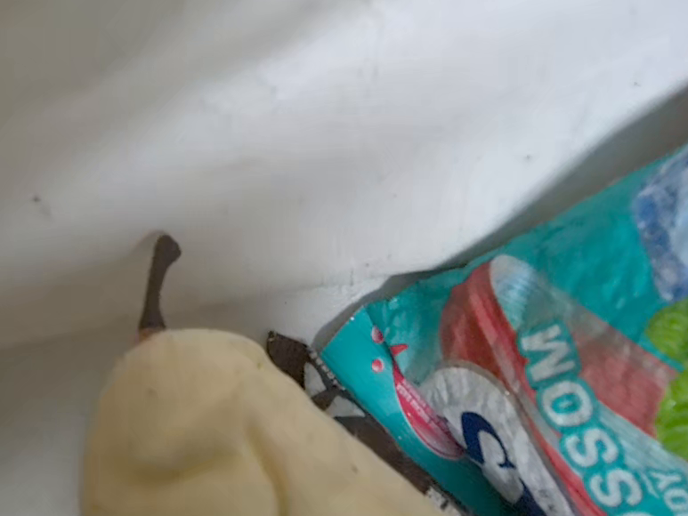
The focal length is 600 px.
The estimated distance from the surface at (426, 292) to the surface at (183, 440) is 0.075 meters.
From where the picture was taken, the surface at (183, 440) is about 0.086 meters away.
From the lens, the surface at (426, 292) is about 0.145 meters away.
